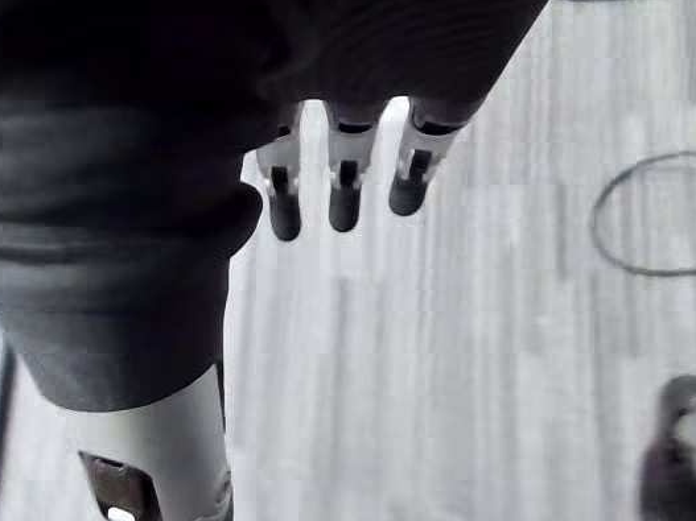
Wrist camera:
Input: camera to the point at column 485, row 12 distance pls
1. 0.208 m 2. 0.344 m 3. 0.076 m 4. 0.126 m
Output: 3
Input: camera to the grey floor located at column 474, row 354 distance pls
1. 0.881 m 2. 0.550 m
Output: 2
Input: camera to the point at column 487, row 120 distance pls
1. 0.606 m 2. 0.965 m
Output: 1
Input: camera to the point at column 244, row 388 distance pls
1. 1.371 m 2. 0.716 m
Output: 2
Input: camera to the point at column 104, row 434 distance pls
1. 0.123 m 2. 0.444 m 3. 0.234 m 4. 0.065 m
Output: 4
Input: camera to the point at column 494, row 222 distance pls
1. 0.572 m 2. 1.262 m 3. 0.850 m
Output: 1
